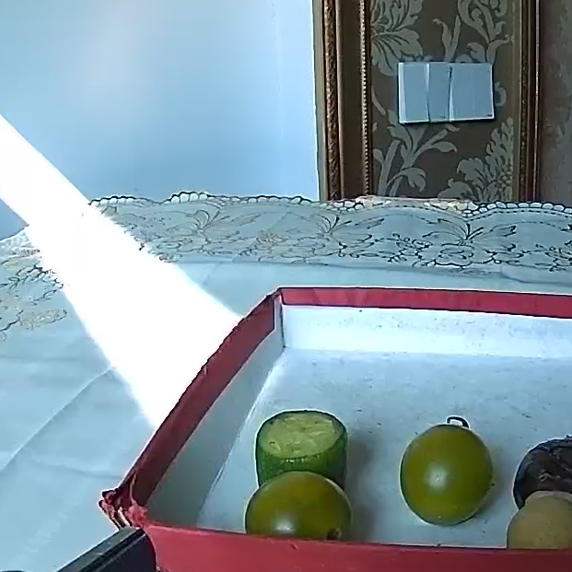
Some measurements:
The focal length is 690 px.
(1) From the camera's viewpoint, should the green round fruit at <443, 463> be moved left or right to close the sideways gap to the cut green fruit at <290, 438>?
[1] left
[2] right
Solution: 1
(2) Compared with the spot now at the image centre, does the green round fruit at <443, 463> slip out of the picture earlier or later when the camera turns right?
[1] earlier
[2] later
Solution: 2
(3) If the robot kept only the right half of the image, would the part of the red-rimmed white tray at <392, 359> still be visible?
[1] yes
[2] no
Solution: 1
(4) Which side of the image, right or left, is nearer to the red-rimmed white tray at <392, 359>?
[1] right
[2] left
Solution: 1
